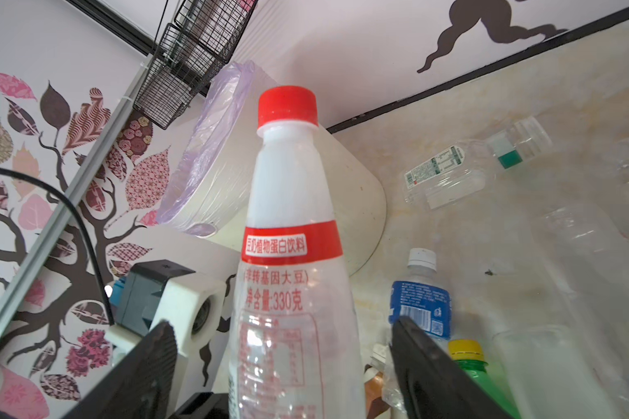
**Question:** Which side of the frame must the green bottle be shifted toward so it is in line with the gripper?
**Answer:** left

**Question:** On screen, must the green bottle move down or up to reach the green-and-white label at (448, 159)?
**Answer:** up

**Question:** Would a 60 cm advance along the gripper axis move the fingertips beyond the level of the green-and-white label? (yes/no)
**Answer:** Yes.

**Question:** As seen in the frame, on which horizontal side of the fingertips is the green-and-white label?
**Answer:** right

